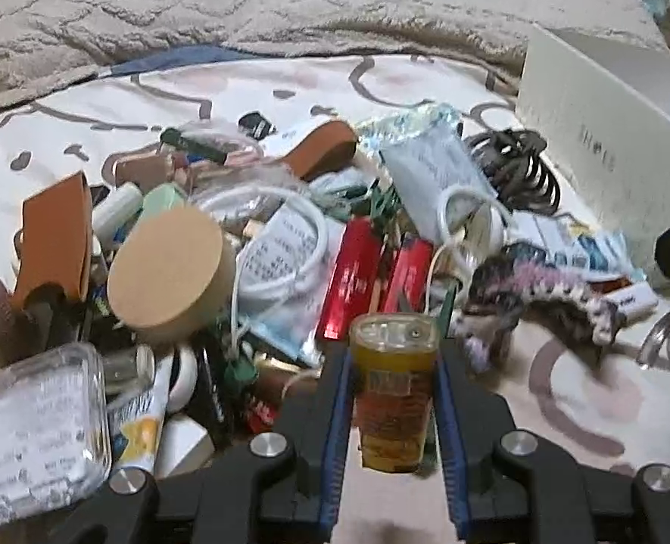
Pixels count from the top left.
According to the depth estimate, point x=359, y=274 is 23.7cm from the camera.
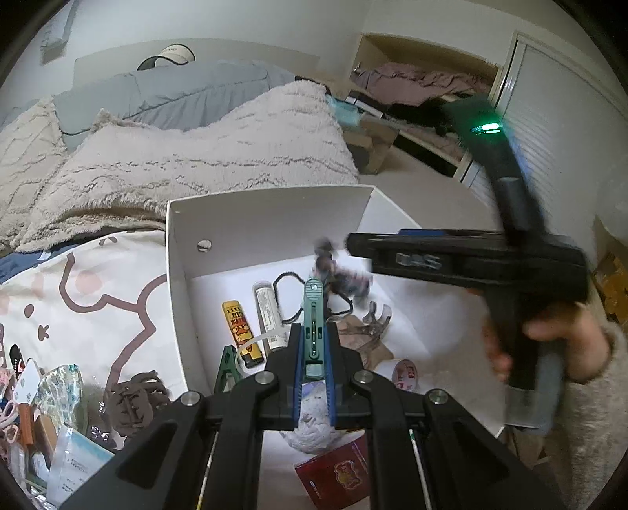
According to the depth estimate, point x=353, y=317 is 27.2cm from the camera.
